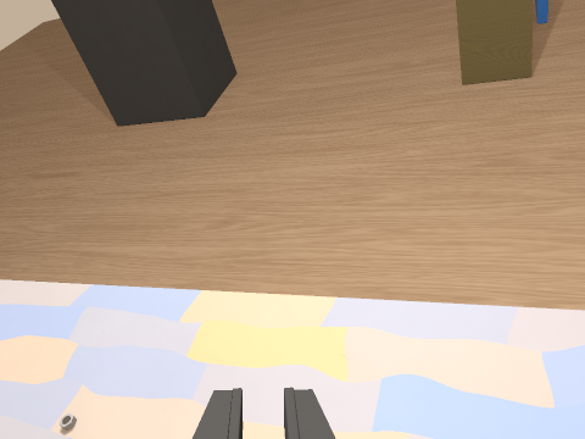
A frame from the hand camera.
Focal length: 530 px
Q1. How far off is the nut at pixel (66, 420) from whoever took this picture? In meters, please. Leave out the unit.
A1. 0.364

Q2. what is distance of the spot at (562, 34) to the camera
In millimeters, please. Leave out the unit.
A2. 2260

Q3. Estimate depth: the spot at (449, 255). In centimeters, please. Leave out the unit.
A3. 147.5

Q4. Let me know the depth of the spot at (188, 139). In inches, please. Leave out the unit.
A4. 96.6

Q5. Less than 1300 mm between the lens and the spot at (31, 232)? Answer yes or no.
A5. no

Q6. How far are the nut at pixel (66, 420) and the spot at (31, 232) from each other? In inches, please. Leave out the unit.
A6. 80.7

